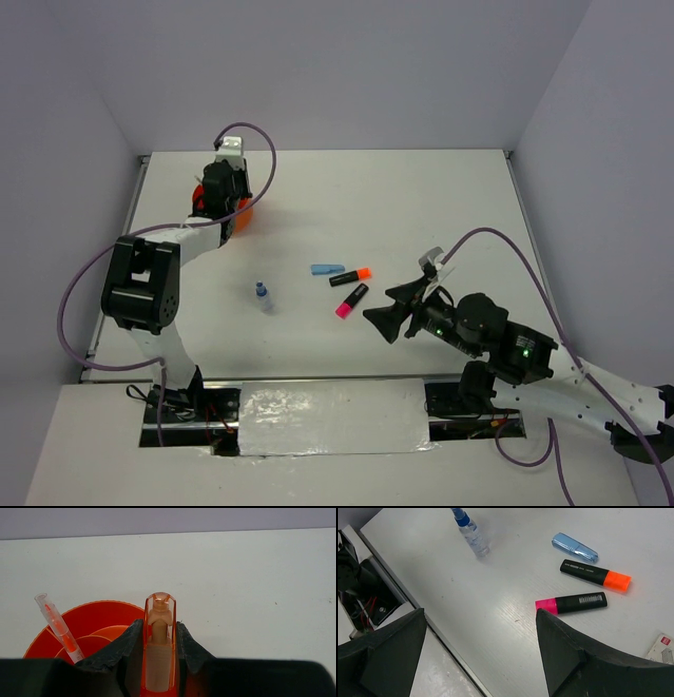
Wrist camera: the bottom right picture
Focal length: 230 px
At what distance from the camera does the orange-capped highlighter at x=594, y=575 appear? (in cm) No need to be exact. 36 cm
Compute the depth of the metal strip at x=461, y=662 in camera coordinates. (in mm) 384 mm
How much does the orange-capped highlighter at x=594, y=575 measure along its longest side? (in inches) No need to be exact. 4 in
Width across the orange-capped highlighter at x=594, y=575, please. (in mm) 24 mm
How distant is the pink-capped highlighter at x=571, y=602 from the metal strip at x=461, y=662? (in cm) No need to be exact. 20 cm
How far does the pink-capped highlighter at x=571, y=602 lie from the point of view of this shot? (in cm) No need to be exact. 35 cm
